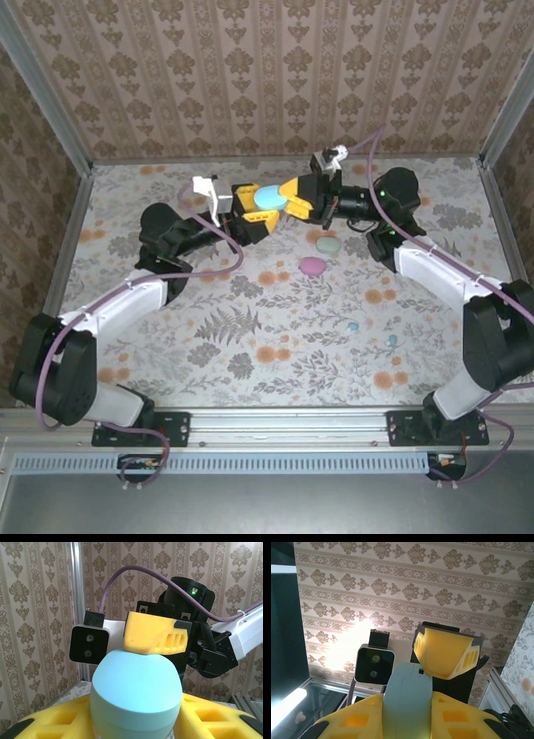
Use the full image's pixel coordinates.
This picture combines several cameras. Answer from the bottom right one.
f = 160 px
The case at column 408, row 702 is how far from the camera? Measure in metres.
Approx. 0.078 metres.

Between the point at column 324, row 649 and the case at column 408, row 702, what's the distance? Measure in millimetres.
Approx. 864 millimetres.

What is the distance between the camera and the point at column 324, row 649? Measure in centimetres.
Approx. 83.4 centimetres.

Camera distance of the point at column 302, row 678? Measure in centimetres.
Approx. 321.4 centimetres.

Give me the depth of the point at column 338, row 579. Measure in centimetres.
Approx. 68.6 centimetres.

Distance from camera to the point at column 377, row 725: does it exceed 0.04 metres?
Yes.

